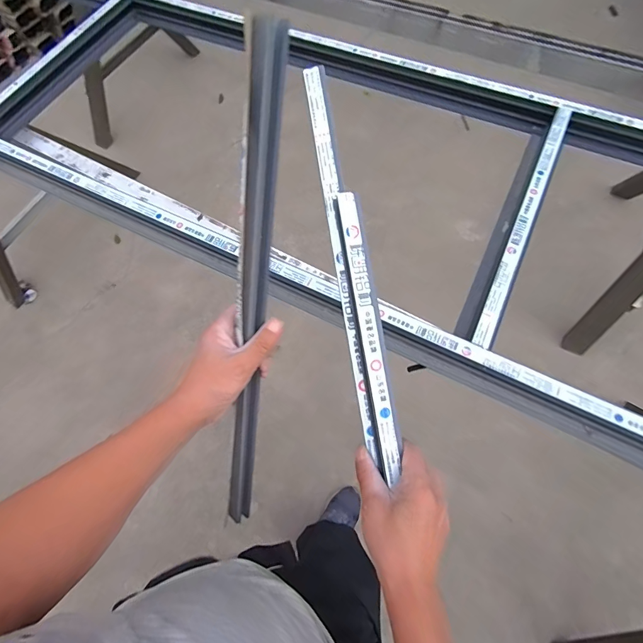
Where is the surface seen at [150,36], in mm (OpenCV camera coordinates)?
(-915, -1524, 1912)

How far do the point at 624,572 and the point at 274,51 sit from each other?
1729mm

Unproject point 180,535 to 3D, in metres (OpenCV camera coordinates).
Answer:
(-0.488, 0.735, 1.306)

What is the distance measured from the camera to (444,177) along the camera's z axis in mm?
1700

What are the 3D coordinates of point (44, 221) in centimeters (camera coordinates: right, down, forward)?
(-125.0, -45.2, 162.3)

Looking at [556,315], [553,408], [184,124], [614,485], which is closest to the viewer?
[553,408]

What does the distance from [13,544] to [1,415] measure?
1.648 meters

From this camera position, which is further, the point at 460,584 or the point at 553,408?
the point at 460,584

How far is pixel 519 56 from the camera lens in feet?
3.563

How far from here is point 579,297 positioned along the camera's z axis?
5.169ft

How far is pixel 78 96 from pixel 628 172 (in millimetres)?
2671

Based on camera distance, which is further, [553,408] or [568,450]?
[568,450]

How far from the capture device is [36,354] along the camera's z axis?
5.242 feet

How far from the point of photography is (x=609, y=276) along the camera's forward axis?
59.06 inches

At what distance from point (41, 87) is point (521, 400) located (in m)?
1.406

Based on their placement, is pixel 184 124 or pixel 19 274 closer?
pixel 19 274

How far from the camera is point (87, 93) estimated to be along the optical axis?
1.817 m

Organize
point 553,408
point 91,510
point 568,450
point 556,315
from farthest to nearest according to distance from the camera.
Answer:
point 556,315, point 568,450, point 553,408, point 91,510

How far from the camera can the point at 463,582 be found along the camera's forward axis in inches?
50.82

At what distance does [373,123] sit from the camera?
171.7 cm

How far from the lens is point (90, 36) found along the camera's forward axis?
1050 millimetres

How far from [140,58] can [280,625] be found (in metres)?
2.523

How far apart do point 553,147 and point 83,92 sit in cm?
214.2
